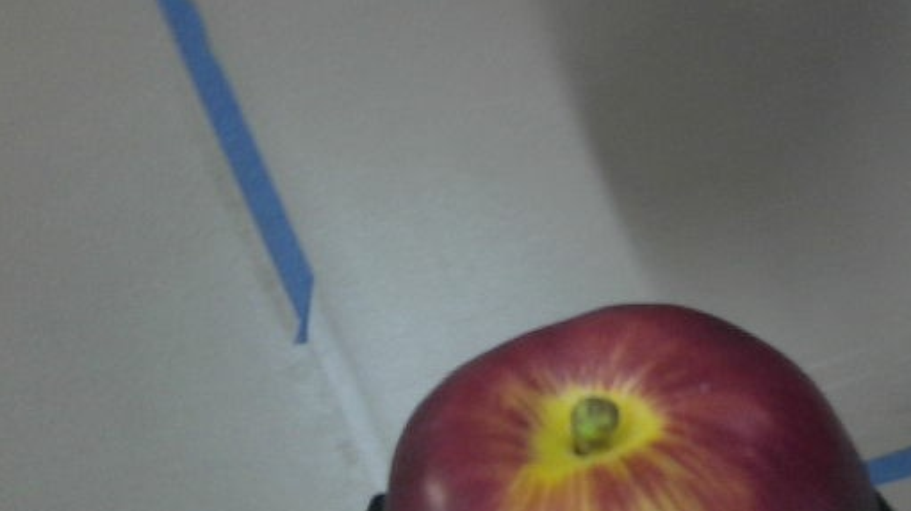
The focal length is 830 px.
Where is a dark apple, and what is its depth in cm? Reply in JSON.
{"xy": [624, 481], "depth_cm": 11.8}
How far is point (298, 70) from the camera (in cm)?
23.5
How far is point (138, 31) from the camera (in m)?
0.235
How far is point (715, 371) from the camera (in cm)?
13.1
